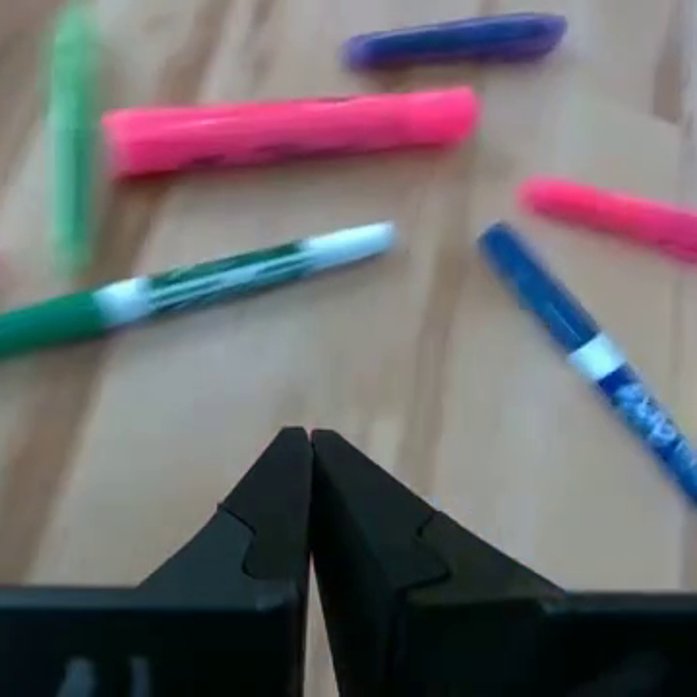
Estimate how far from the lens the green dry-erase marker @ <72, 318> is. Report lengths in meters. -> around 0.169 meters
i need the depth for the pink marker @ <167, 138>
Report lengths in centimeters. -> around 18.3 centimeters
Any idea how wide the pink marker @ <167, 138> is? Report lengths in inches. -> around 0.7 inches
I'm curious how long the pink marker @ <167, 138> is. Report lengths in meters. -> around 0.121 meters
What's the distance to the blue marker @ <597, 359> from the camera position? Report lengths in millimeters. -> around 194 millimeters
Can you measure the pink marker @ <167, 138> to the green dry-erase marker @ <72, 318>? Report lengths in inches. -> around 2.4 inches
